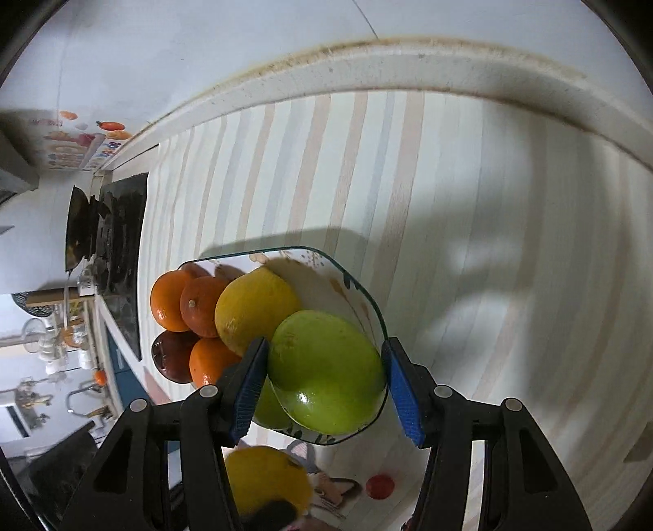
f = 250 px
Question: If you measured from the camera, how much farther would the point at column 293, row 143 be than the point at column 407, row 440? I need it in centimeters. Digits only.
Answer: 3.6

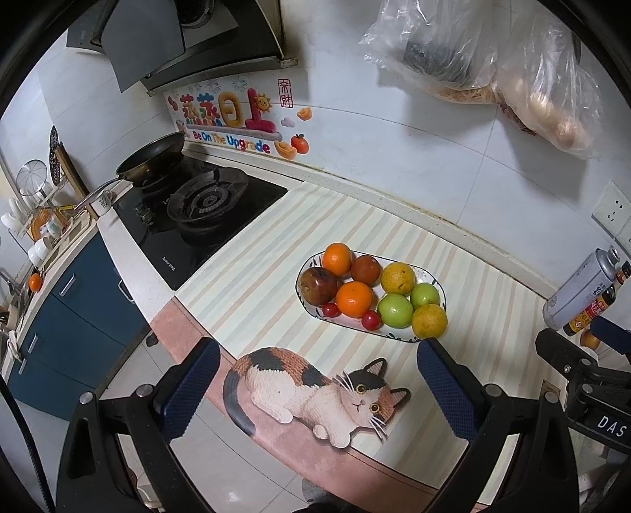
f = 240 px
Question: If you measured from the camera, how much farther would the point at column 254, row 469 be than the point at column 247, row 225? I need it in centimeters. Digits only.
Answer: 22.7

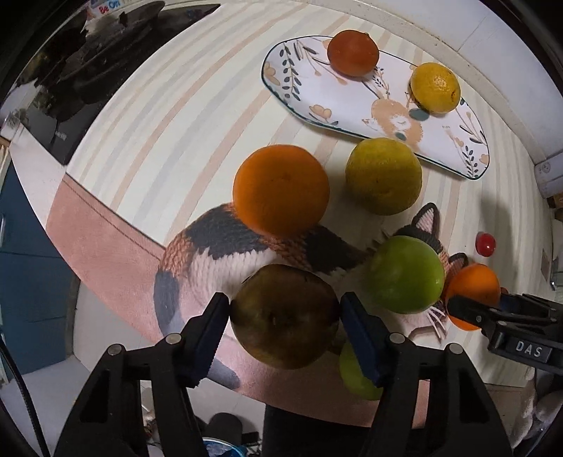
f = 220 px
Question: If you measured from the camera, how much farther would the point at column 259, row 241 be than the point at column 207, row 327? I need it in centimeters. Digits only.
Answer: 8.1

